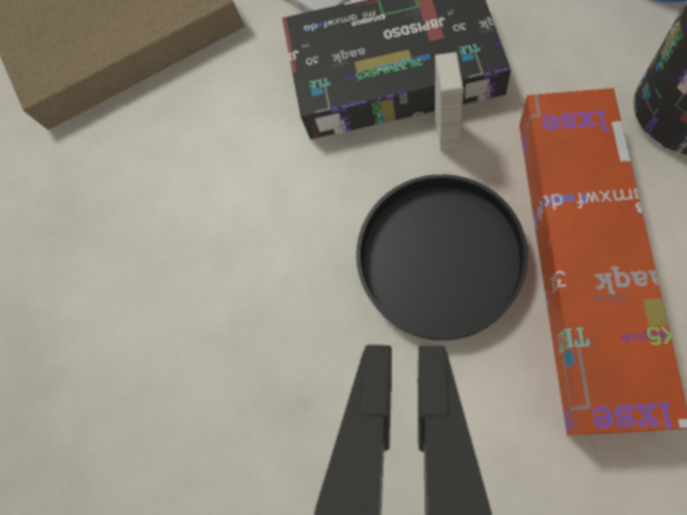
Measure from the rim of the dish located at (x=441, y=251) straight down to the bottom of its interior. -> roughly 1.3 cm
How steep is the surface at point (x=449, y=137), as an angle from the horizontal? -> roughly 90 degrees
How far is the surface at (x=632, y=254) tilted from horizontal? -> roughly 0 degrees
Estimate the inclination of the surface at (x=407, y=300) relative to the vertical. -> roughly 90 degrees
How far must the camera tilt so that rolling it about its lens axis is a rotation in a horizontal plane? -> roughly 20 degrees
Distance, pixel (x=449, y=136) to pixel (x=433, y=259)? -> roughly 8.3 cm
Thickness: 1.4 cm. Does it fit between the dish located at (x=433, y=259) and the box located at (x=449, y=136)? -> yes
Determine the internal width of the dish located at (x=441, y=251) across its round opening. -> roughly 10.1 cm
